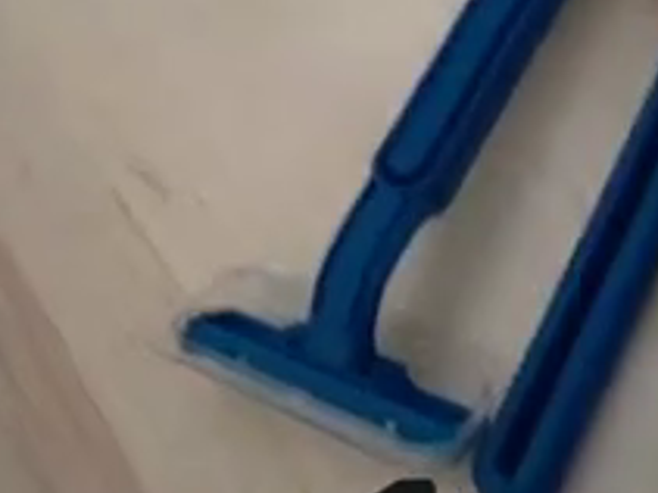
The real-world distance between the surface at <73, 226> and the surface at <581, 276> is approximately 3.2 inches.
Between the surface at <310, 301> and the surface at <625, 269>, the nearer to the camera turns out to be the surface at <625, 269>.
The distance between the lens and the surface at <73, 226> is 6.6 inches.
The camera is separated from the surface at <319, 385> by 5.1 inches.
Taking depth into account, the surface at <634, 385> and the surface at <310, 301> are 1.9 inches apart.
